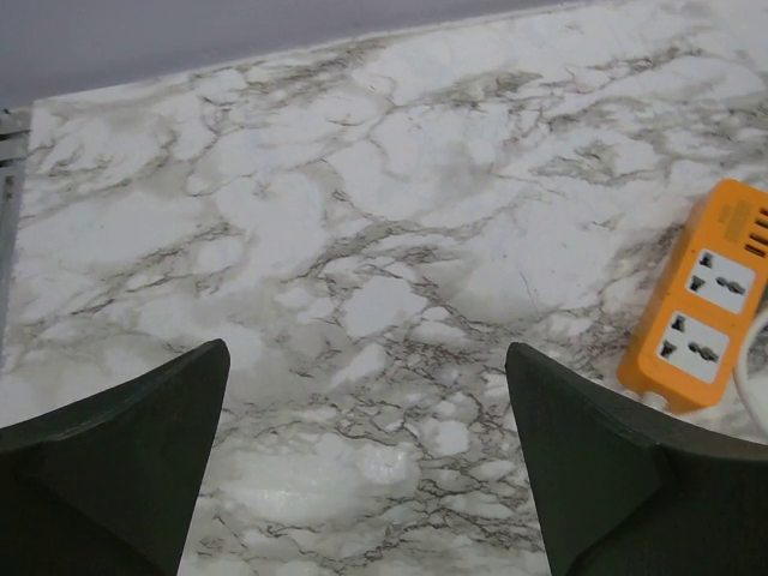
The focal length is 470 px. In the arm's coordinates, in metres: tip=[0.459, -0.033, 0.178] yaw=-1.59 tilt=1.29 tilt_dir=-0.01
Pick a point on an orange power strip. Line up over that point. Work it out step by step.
Orange power strip: pixel (700, 311)
Spot straight below the gripper: (386, 427)
Offset right in the picture ~ 0.192 m
Offset up in the picture ~ 0.062 m
Picture right, in the arm's axes = (cos(yaw), sin(yaw)) = (cos(-1.59), sin(-1.59)) = (-0.019, -1.000)
Picture up, in the arm's axes = (-sin(yaw), cos(yaw)) = (1.000, -0.019)
Move = offset right * picture right + offset up * picture up = 0.192 * (-0.019, -1.000) + 0.062 * (1.000, -0.019) = (0.058, -0.193) m
New position = tip + move = (0.459, -0.033) + (0.058, -0.193) = (0.517, -0.226) m
Length of the move = sqrt(0.058**2 + (-0.193)**2) = 0.202 m
Lined up before the move (within 0.02 m)? 0.202 >= 0.02, so no
